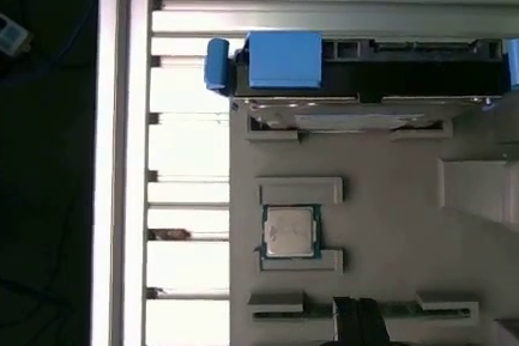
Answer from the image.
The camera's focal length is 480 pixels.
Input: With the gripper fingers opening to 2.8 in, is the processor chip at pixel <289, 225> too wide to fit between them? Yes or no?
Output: No.
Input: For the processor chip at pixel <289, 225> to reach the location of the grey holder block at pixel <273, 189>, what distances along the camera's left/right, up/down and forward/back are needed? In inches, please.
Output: left 0.4 / up 0.9 / forward 0.0
